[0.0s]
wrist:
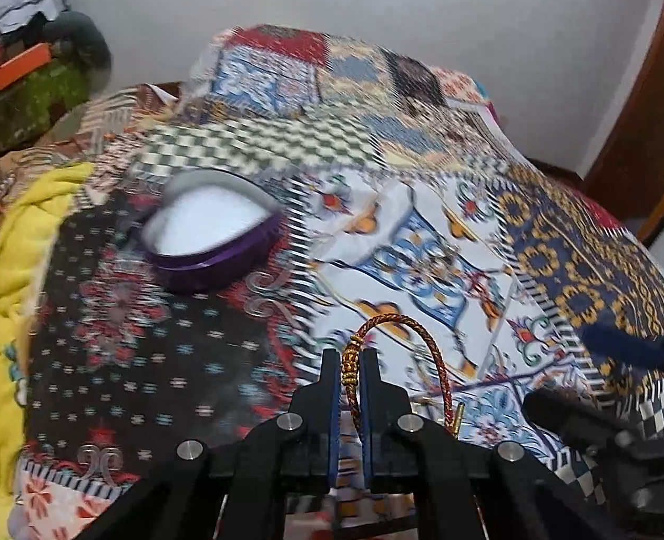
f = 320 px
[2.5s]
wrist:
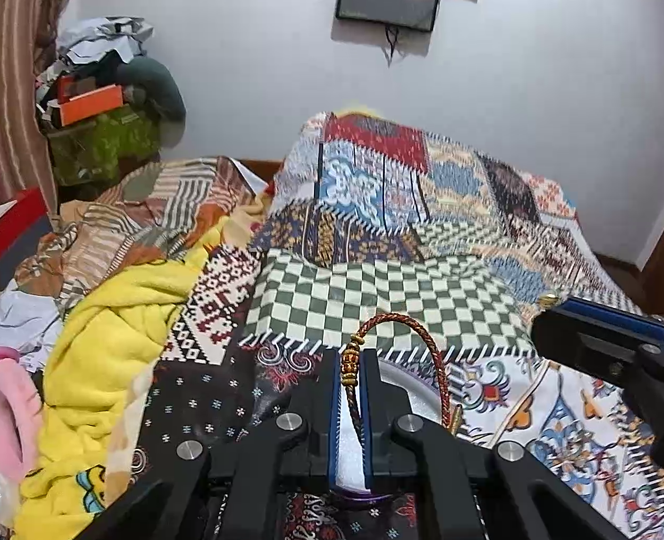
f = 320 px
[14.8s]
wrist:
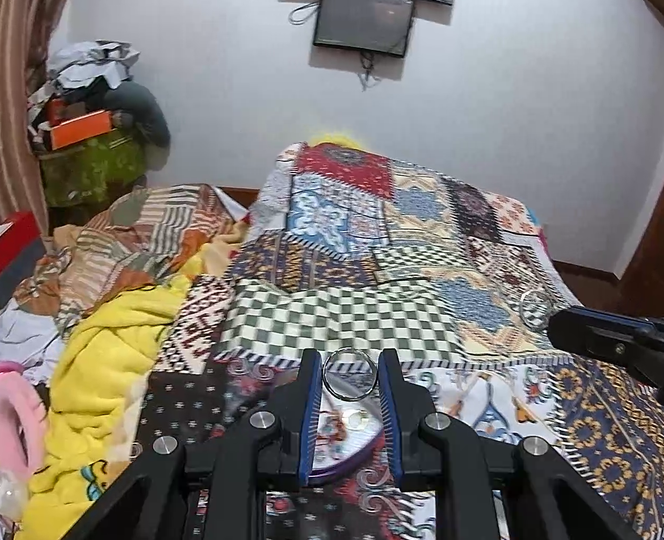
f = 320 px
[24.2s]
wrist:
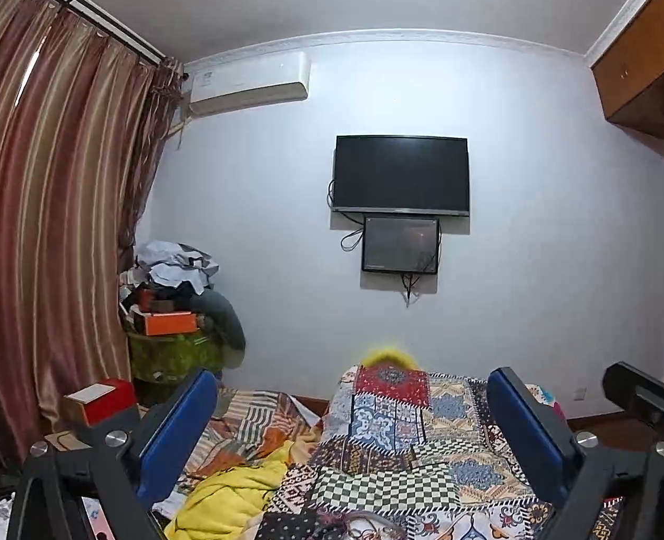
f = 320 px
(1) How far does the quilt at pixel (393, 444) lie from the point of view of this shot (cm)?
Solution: around 74.7cm
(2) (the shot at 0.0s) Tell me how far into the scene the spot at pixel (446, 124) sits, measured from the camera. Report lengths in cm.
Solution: around 61.8cm
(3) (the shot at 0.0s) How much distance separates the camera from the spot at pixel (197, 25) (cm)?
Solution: around 104.7cm
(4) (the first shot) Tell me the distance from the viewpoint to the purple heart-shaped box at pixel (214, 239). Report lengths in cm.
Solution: around 20.4cm
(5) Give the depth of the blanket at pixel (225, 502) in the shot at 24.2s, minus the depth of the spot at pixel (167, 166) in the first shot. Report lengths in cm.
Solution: 20.0cm
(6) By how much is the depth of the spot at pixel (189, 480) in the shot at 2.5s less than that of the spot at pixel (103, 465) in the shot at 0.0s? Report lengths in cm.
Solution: 6.8cm
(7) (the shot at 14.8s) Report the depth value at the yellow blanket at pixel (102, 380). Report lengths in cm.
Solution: around 29.4cm
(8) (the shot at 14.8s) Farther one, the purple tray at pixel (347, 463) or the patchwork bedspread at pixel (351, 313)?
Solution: the patchwork bedspread
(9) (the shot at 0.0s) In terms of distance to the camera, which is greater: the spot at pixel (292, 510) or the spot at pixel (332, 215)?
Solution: the spot at pixel (332, 215)
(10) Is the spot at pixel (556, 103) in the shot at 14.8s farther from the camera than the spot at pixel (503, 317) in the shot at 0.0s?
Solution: yes
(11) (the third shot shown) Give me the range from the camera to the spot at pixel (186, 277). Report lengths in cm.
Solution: around 55.6cm
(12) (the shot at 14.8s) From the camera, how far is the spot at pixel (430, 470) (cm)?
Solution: around 6.3cm
